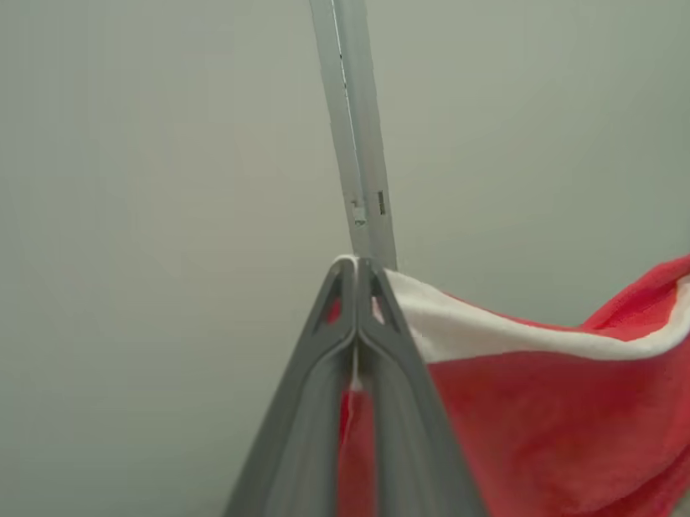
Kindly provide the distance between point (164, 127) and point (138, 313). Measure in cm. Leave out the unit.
21.6
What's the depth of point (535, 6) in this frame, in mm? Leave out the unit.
603
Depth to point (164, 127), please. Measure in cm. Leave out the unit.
43.0
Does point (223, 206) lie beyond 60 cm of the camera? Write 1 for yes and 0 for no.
0
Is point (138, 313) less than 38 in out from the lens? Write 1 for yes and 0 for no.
1
